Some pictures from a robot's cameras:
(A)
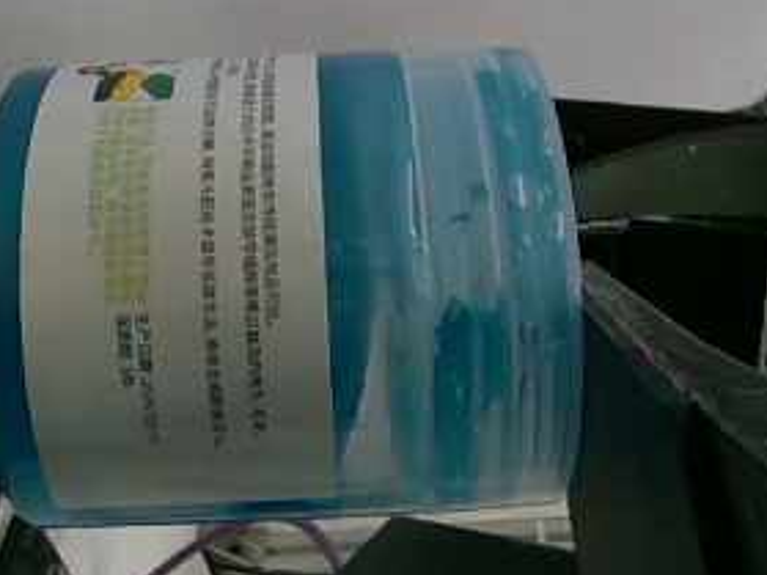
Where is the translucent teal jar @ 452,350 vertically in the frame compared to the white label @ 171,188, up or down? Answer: down
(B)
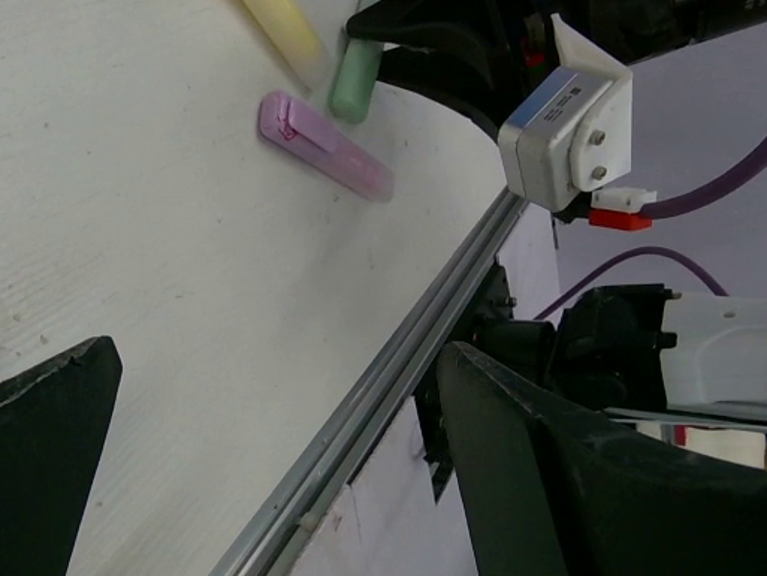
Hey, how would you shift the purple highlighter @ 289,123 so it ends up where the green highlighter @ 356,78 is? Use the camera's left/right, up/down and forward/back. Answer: right by 0.038 metres, up by 0.042 metres, forward by 0.057 metres
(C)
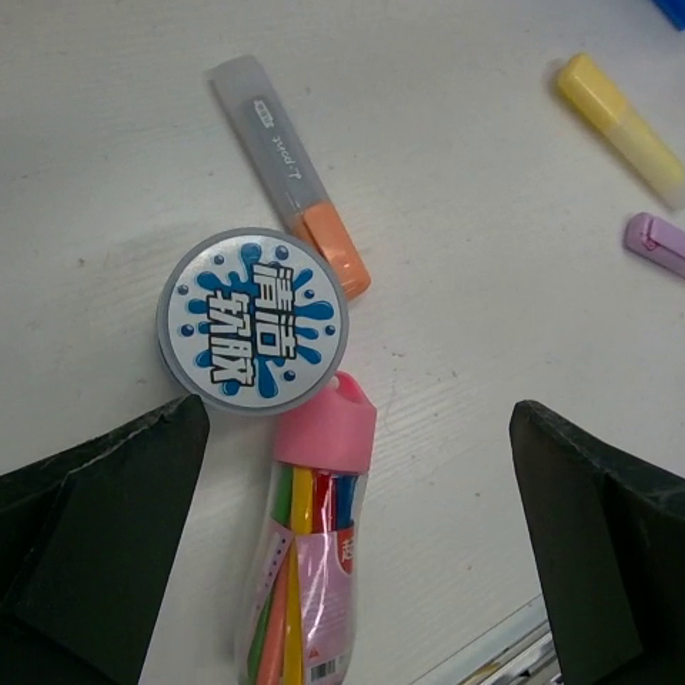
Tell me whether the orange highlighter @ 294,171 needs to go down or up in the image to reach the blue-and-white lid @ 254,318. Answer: down
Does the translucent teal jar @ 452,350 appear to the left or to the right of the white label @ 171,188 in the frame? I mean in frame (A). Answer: right
